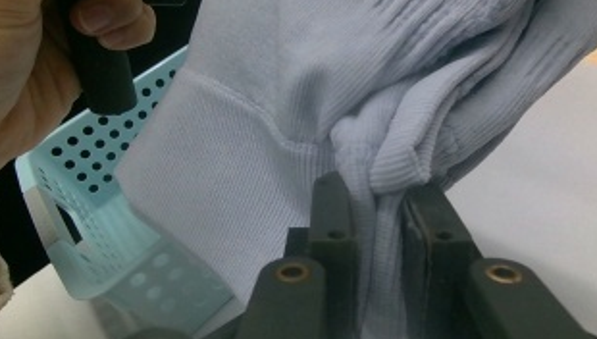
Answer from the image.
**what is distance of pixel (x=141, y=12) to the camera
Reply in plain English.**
Its depth is about 195 mm.

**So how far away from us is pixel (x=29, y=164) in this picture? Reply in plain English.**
I'd estimate 331 mm.

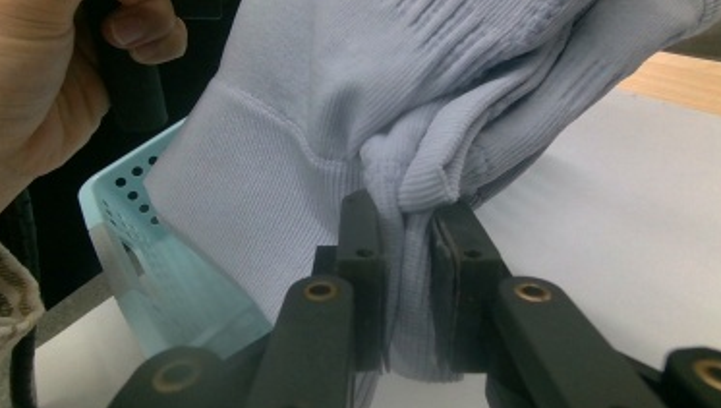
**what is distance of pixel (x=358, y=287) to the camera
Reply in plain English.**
Its depth is about 76 mm.

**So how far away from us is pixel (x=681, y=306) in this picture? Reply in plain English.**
I'd estimate 227 mm.

